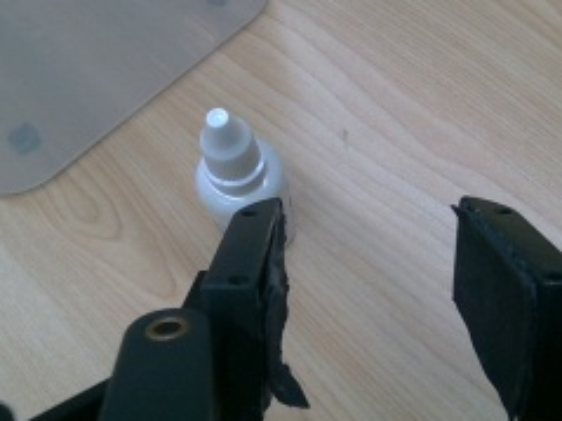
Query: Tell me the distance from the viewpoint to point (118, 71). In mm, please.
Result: Point (118, 71) sits 221 millimeters from the camera.
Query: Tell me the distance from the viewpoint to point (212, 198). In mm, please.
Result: Point (212, 198) sits 170 millimeters from the camera.
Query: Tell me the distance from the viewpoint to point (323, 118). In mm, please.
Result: Point (323, 118) sits 237 millimeters from the camera.
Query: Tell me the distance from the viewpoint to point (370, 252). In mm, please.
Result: Point (370, 252) sits 210 millimeters from the camera.
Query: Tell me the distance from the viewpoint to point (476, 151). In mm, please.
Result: Point (476, 151) sits 223 millimeters from the camera.
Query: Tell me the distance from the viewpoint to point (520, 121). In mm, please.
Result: Point (520, 121) sits 226 millimeters from the camera.
